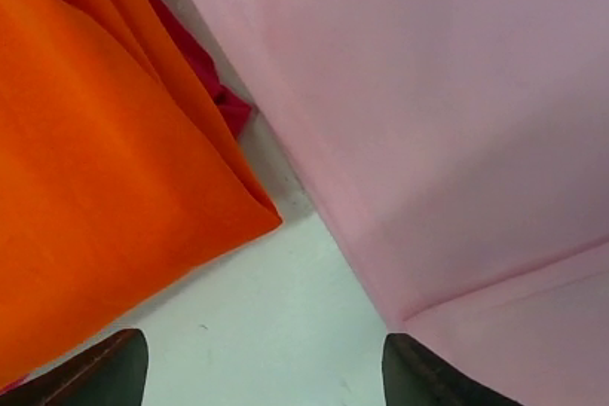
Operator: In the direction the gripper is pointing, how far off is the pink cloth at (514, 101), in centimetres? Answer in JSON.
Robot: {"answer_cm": 10.2}
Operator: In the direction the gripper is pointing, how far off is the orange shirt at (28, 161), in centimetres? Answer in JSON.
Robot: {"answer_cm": 9.9}
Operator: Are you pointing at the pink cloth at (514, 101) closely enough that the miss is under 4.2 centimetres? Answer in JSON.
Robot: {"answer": false}
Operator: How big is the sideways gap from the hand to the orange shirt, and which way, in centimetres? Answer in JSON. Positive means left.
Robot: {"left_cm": 9.7}
